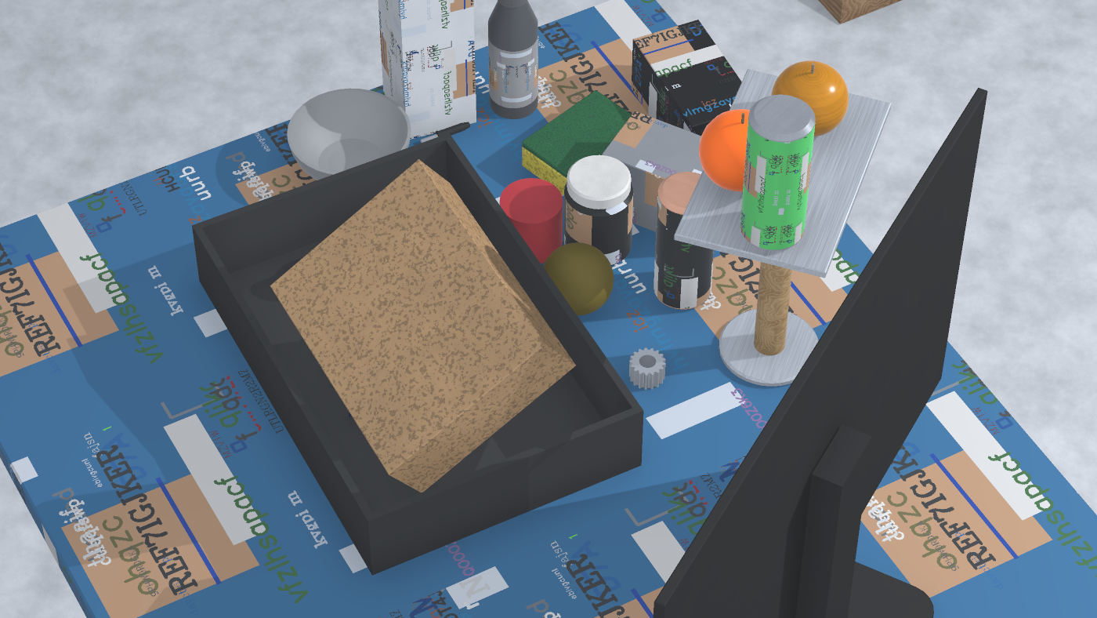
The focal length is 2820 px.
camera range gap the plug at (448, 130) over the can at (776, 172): 0.49 metres
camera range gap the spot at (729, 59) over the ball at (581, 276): 1.51 metres
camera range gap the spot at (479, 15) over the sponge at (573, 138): 1.42 metres
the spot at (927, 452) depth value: 2.49 metres
